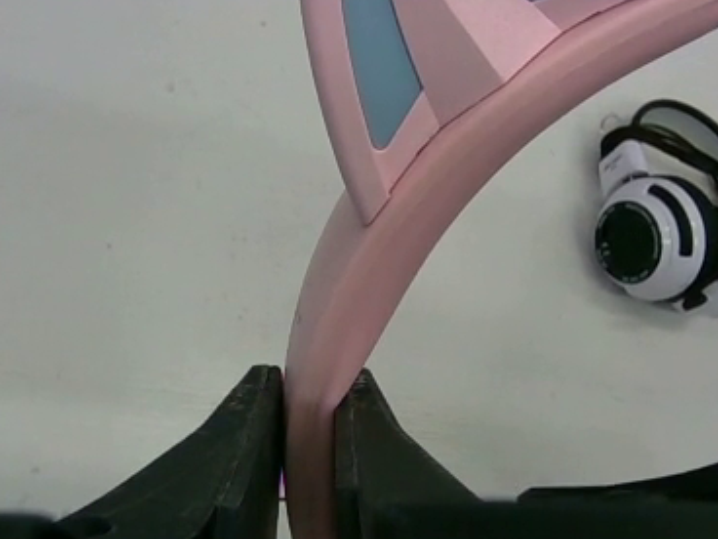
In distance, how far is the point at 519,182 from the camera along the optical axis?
651 mm

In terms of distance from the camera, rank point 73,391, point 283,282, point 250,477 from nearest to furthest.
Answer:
point 250,477 < point 73,391 < point 283,282

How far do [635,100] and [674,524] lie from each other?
75.2 centimetres

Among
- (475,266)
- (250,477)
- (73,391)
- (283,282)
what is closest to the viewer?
(250,477)

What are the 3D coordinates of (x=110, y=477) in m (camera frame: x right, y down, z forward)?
(-0.157, 0.131, 0.472)

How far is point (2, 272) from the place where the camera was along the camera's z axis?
486 mm

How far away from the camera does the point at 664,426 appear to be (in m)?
0.629

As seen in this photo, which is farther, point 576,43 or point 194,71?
point 194,71

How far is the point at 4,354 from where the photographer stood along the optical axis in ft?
1.548

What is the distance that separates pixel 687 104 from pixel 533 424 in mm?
340

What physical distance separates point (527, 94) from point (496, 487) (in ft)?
1.639

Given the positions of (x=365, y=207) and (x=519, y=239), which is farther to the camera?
(x=519, y=239)

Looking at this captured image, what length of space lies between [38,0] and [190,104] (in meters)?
0.130

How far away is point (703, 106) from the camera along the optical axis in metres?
0.756

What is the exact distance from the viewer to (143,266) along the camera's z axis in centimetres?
51.9

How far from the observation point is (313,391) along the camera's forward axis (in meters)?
0.123

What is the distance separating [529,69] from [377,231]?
31 mm

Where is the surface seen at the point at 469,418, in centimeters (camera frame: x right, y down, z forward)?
(8.2, 11.2, 57.0)

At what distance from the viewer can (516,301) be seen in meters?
0.615

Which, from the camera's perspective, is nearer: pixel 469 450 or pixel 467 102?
pixel 467 102

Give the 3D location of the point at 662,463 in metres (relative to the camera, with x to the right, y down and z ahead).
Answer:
(0.247, 0.158, 0.618)

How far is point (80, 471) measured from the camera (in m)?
0.468

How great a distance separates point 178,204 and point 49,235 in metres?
0.090
